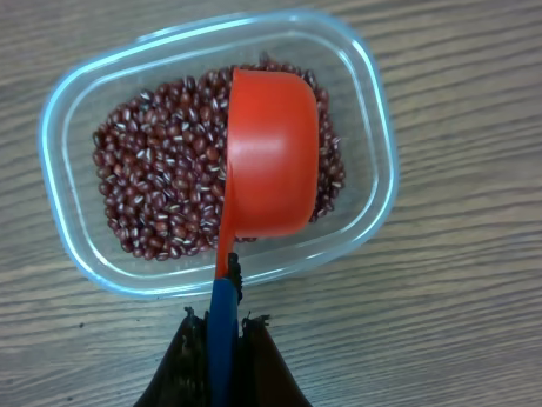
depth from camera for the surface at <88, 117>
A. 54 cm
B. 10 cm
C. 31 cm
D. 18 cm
D
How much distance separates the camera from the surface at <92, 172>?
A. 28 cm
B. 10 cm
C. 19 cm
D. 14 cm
C
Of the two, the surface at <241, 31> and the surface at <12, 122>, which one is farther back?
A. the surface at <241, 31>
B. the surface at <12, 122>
B
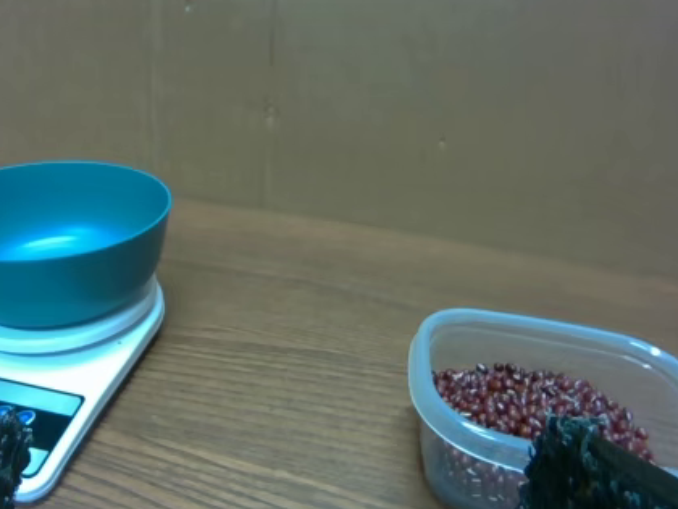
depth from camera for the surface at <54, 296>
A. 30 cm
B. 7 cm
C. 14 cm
A
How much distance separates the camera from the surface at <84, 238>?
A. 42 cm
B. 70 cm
A
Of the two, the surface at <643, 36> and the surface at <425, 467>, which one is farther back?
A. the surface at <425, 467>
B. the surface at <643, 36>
B
